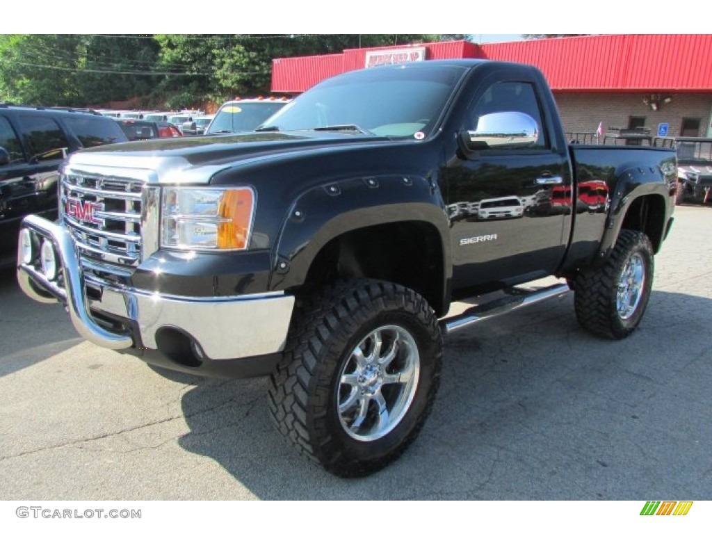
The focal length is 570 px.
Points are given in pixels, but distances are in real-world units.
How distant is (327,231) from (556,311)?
3857 mm

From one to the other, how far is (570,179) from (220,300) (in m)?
2.71

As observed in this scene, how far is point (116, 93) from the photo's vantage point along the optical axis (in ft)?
200

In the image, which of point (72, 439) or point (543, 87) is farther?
point (543, 87)

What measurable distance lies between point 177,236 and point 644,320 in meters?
4.62

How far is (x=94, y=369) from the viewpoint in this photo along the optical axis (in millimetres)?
3863

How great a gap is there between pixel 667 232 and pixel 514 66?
103 inches

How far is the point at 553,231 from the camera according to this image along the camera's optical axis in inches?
150

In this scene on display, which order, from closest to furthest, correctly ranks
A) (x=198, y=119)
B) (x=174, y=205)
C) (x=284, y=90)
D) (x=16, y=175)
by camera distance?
(x=174, y=205) < (x=16, y=175) < (x=198, y=119) < (x=284, y=90)

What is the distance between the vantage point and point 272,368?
2.43 meters

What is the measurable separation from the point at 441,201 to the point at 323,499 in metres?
1.57

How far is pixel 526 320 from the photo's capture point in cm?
527

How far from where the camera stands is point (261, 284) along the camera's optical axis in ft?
7.39

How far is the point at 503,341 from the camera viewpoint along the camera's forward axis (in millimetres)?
4688

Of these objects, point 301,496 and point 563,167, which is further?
point 563,167

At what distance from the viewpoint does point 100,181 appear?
8.56ft

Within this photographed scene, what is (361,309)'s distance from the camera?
2.55 m

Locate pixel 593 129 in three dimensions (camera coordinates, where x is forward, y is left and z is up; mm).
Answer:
(24828, -10374, 6000)

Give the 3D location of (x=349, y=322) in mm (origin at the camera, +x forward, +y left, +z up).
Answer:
(2512, 29, -247)

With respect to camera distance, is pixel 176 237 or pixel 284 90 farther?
pixel 284 90

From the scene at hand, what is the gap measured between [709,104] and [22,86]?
58135mm

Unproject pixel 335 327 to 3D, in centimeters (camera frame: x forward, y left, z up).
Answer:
(248, 9, -27)

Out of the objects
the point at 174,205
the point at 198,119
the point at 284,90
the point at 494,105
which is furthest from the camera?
the point at 284,90
